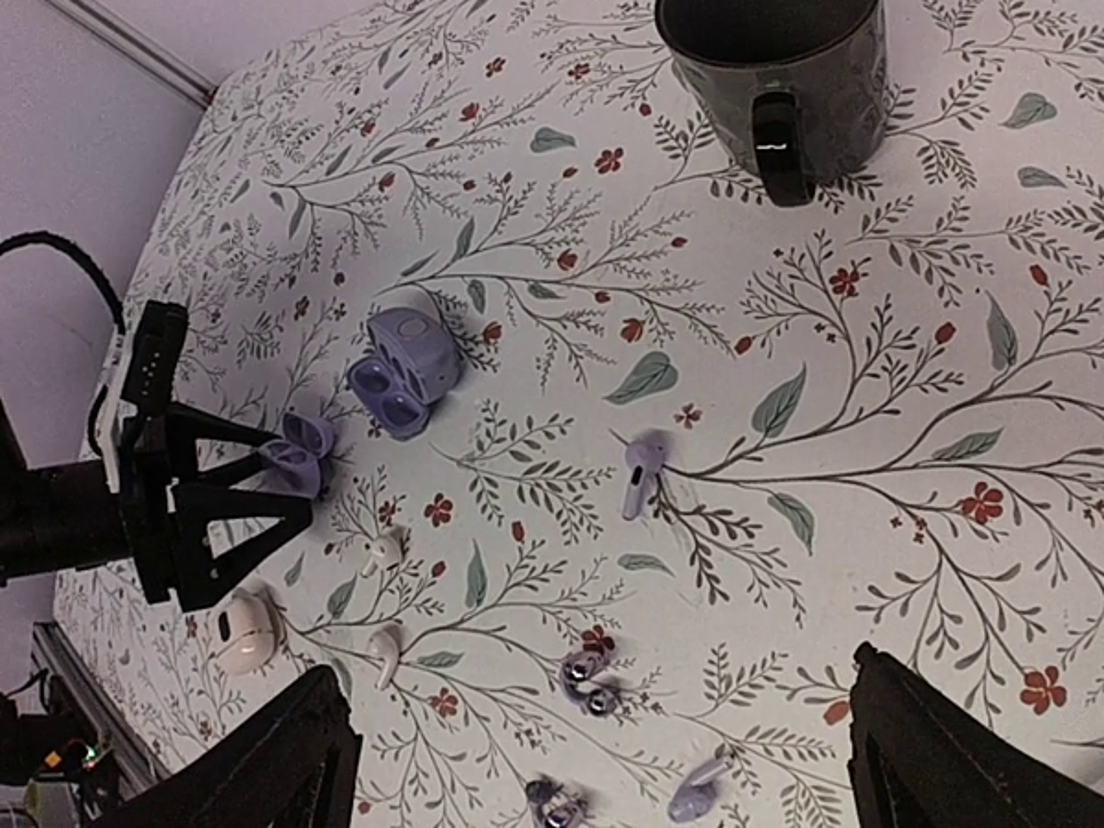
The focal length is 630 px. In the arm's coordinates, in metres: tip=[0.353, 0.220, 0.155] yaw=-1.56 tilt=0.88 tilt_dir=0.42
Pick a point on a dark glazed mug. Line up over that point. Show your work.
Dark glazed mug: at (773, 37)
Going straight down, the gripper lands at: (765, 636)
Error right in the picture ~ 0.045 m
Error up in the picture ~ 0.250 m
Picture right, in the arm's axes = (cos(yaw), sin(yaw)) = (cos(-1.56), sin(-1.56)) = (0.011, -1.000)
Picture up, in the arm's axes = (-sin(yaw), cos(yaw)) = (1.000, 0.011)
Move = error right * picture right + error up * picture up = 0.045 * (0.011, -1.000) + 0.250 * (1.000, 0.011) = (0.250, -0.042) m
Goal = tip + move = (0.353, 0.220) + (0.250, -0.042) = (0.603, 0.178) m
Distance to move = sqrt(0.250**2 + (-0.042)**2) = 0.254 m
Lined up before moving (within 0.02 m)? 0.254 >= 0.02, so no
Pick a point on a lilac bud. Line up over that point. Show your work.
Lilac bud: at (639, 473)
Going straight down, the gripper lands at: (765, 636)
Error right in the picture ~ -0.044 m
Error up in the picture ~ 0.067 m
Picture right, in the arm's axes = (cos(yaw), sin(yaw)) = (cos(-1.56), sin(-1.56)) = (0.011, -1.000)
Picture up, in the arm's axes = (-sin(yaw), cos(yaw)) = (1.000, 0.011)
Move = error right * picture right + error up * picture up = -0.044 * (0.011, -1.000) + 0.067 * (1.000, 0.011) = (0.067, 0.045) m
Goal = tip + move = (0.353, 0.220) + (0.067, 0.045) = (0.420, 0.265) m
Distance to move = sqrt(0.067**2 + 0.045**2) = 0.081 m
Lined up before moving (within 0.02 m)? 0.081 >= 0.02, so no
